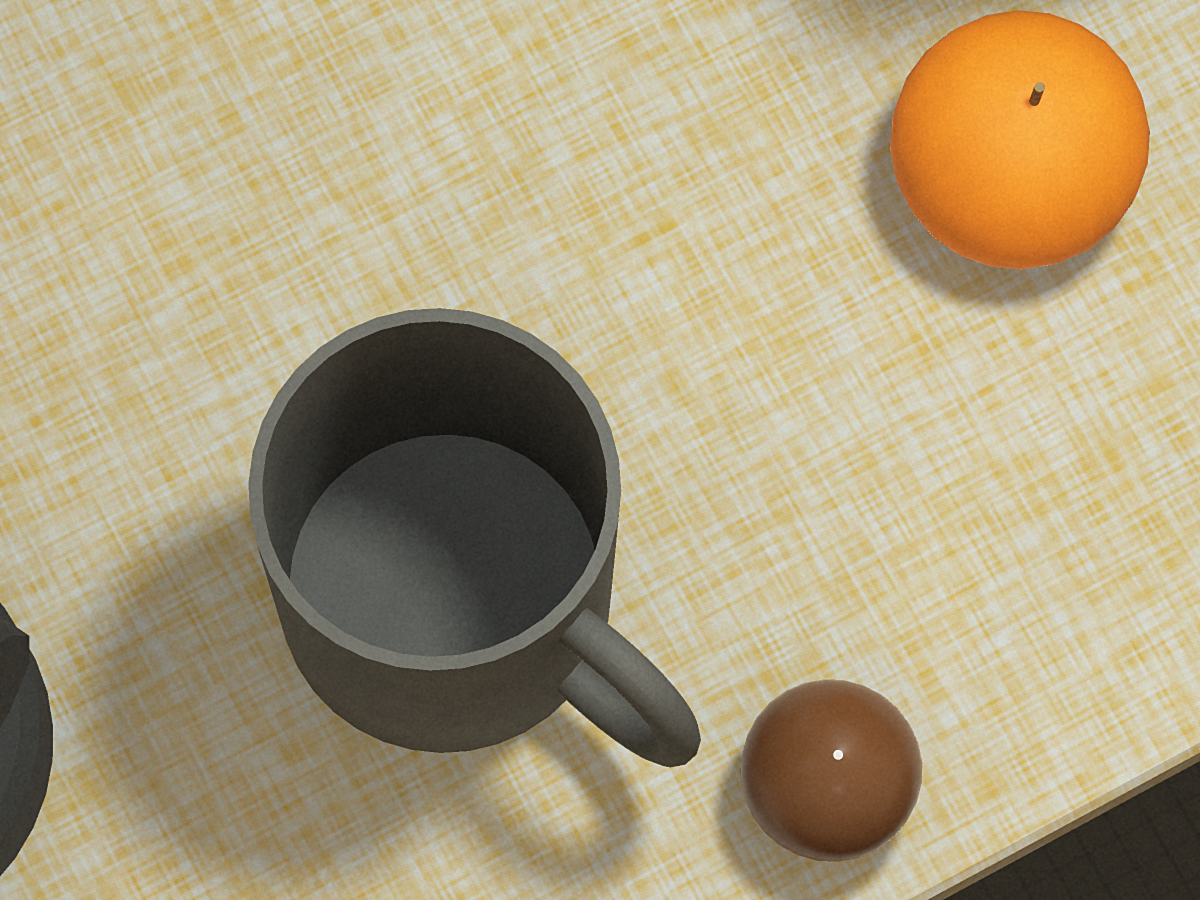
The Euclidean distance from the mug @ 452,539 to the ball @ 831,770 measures 11.5 centimeters.
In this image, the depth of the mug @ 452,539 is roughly 95.6 centimeters.
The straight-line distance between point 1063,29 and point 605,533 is 18.5 centimeters.
